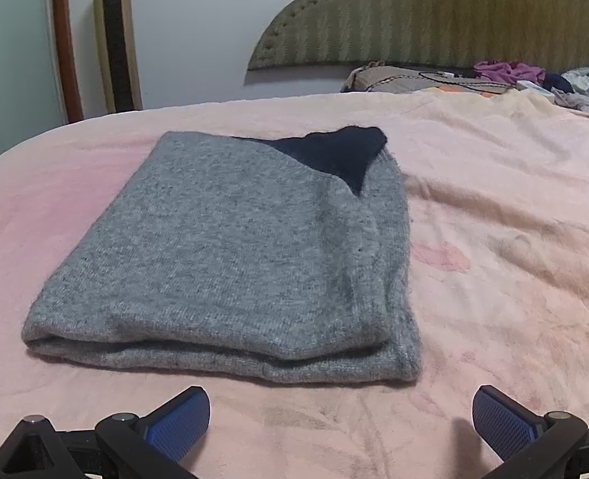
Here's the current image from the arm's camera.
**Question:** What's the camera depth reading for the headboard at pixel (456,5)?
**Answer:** 131.6 cm

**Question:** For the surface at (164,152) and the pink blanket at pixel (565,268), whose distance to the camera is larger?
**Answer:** The surface at (164,152)

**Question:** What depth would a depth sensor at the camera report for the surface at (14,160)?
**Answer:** 62.4 cm

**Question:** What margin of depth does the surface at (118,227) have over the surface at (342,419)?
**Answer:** 9.7 cm

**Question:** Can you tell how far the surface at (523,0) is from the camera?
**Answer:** 127.6 cm

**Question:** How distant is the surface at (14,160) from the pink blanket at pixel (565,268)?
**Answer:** 82.2 cm

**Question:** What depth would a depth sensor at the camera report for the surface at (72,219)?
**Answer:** 35.8 cm

